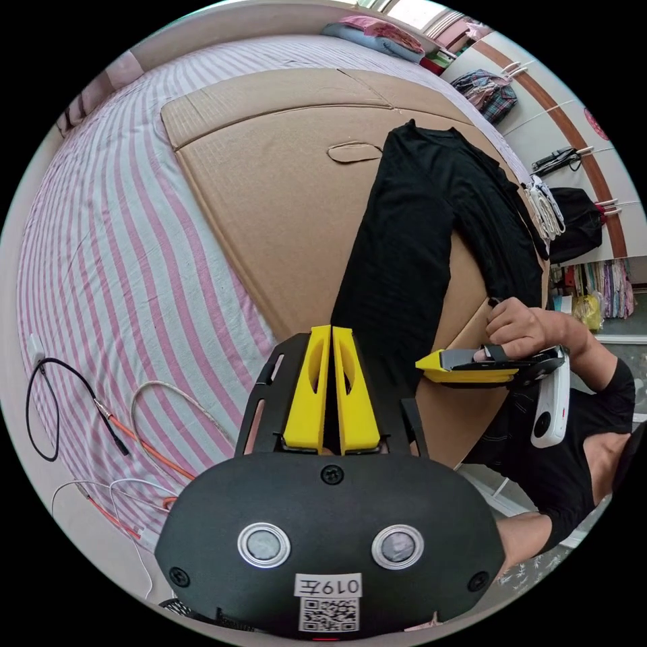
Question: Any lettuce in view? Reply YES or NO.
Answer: NO

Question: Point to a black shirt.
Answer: (418,229)

